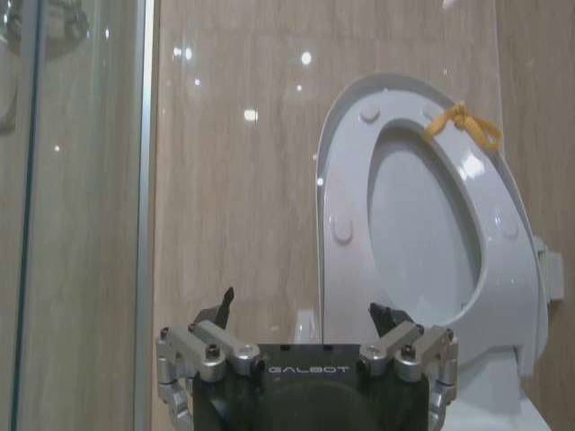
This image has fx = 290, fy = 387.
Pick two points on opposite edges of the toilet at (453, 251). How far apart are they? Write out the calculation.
True size ≈ 38.1 cm
Edges: (319, 255), (535, 250)
Apparent size = √((535 − 319)² + (255 − 250)²) = 216 px
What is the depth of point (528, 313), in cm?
49.2
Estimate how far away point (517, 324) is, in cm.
49.4
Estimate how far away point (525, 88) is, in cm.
86.6
